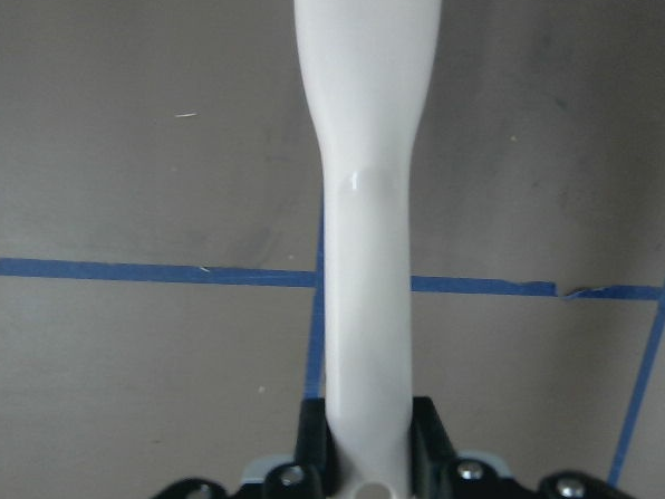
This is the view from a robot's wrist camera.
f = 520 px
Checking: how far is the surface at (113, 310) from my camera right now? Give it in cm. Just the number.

28.8

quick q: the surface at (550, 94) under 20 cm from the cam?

nope

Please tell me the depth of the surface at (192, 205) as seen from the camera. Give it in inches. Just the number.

11.0

